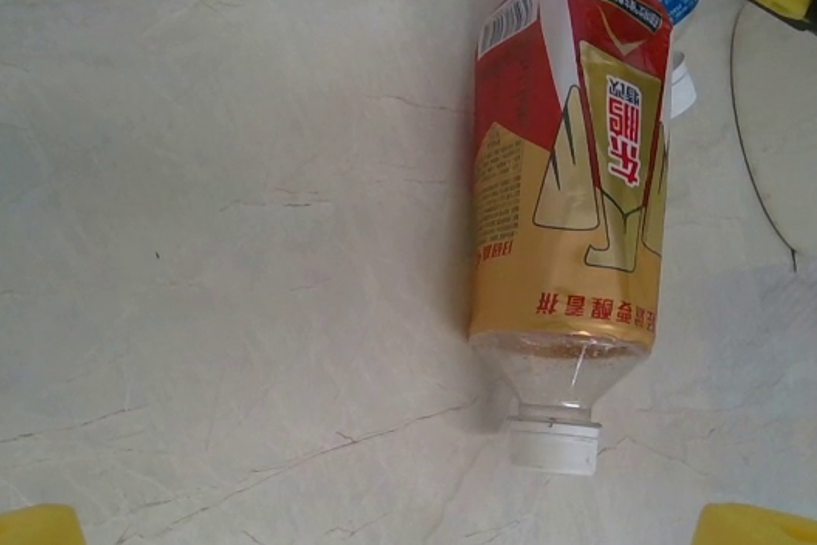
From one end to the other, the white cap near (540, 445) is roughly 2.9 centimetres.
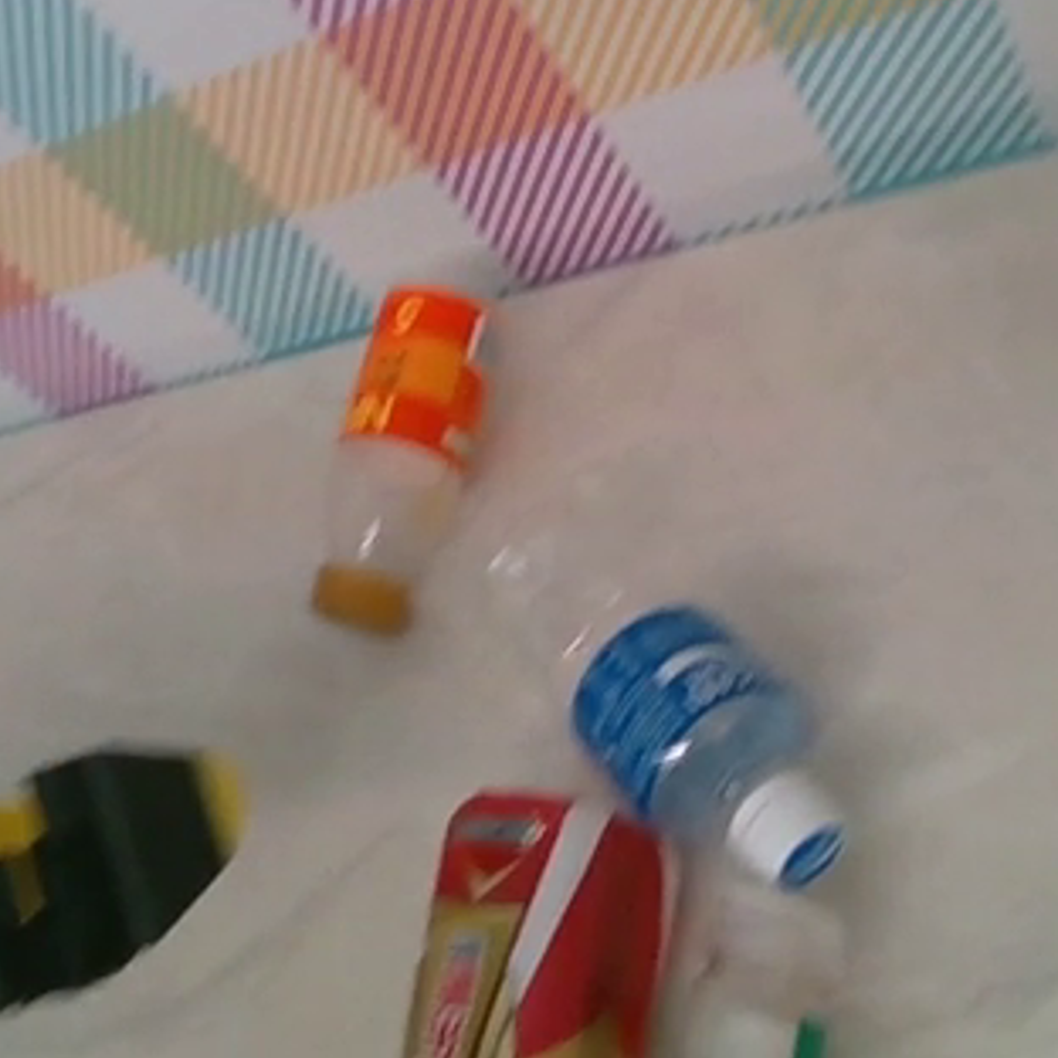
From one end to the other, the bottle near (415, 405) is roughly 15.2 centimetres.
